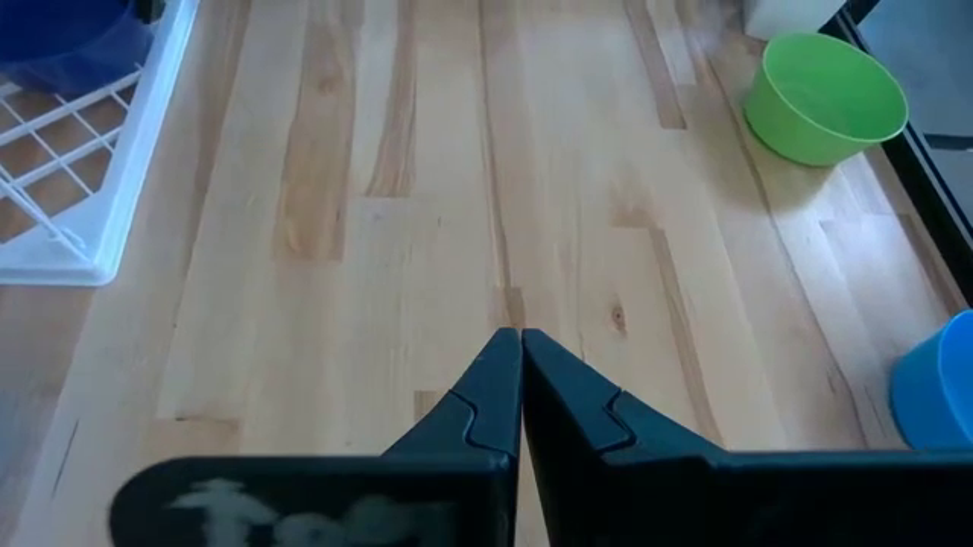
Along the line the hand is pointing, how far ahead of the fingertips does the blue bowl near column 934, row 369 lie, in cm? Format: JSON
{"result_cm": 14.9}

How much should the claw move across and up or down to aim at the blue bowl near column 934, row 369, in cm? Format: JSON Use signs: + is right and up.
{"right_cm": 24.8, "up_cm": -9.6}

